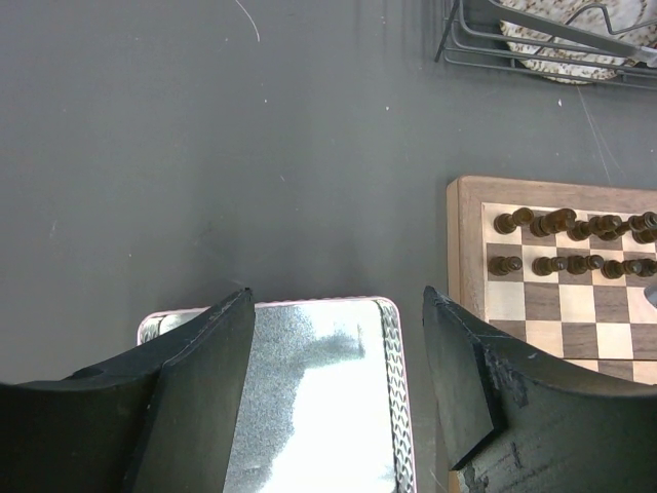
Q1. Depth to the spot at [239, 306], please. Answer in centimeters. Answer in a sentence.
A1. The camera is separated from the spot at [239, 306] by 12.8 centimeters.

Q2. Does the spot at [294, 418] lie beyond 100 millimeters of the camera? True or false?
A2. True.

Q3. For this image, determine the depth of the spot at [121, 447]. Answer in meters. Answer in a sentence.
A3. The spot at [121, 447] sits 0.062 meters from the camera.

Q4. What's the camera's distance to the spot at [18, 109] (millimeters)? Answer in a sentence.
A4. The estimated depth of the spot at [18, 109] from the camera is 309 millimeters.

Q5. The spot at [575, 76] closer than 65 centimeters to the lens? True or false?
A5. True.

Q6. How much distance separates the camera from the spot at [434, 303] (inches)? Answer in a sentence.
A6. From where the picture was taken, the spot at [434, 303] is about 5.1 inches away.

